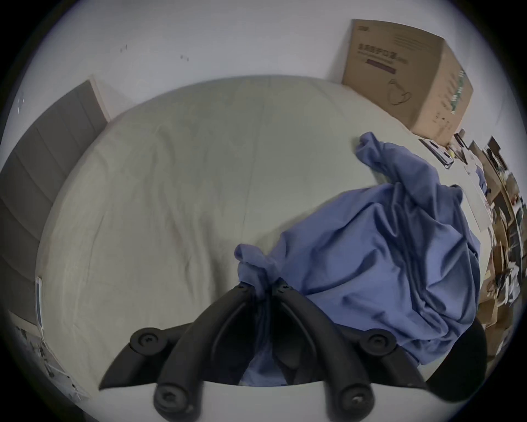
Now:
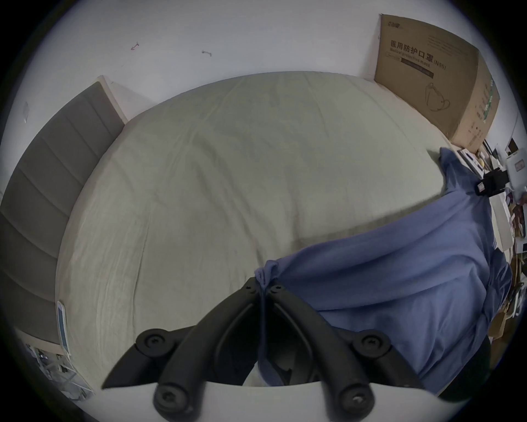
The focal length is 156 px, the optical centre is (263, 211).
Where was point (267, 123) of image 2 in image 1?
[215, 114]
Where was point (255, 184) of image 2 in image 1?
[189, 154]
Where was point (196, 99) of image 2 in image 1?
[169, 99]
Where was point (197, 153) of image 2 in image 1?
[156, 139]
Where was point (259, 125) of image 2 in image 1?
[208, 116]
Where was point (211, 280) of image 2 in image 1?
[142, 219]
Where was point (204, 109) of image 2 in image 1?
[172, 107]
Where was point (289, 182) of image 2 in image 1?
[214, 151]
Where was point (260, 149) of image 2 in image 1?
[201, 132]
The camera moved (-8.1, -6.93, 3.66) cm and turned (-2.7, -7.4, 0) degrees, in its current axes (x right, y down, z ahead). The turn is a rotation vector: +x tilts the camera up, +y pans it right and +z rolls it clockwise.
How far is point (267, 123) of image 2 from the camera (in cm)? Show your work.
Same point in image 1: (215, 114)
Lens distortion: too large to triangulate
Depth ≈ 27.3 cm
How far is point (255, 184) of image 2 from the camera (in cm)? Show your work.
Same point in image 1: (189, 154)
Lens distortion: too large to triangulate
Depth ≈ 19.8 cm
